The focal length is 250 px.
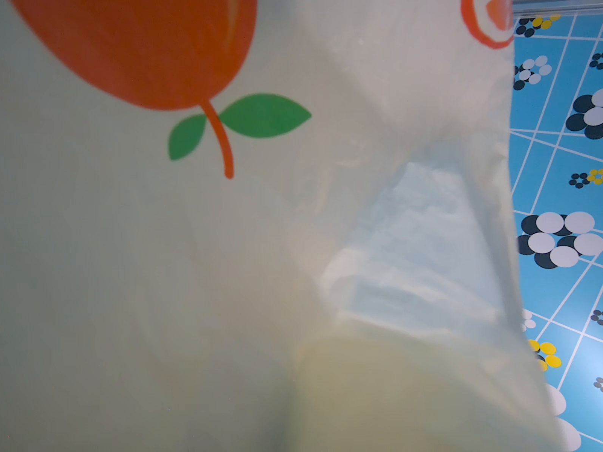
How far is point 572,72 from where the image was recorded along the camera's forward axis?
1.811 ft

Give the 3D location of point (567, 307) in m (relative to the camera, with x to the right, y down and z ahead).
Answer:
(0.623, 0.178, 0.621)

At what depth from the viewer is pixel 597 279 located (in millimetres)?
587

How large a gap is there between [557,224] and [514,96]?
29.9 centimetres

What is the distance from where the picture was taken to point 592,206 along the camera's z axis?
571 millimetres

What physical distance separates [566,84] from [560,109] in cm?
5.0

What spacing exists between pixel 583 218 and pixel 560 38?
0.379m

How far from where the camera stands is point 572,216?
59.0 centimetres

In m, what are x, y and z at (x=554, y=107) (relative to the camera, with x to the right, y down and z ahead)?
(0.574, -0.251, 0.576)

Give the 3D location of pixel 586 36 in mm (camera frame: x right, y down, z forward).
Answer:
(607, -379, 531)

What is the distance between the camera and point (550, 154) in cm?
59.3

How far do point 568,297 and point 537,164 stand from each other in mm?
301

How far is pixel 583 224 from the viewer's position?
0.583 m

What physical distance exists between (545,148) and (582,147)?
0.196ft

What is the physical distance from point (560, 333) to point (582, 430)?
22.5cm

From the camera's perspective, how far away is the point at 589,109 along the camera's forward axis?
54.8 cm

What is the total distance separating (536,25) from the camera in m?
0.565

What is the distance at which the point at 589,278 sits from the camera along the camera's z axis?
0.593 metres
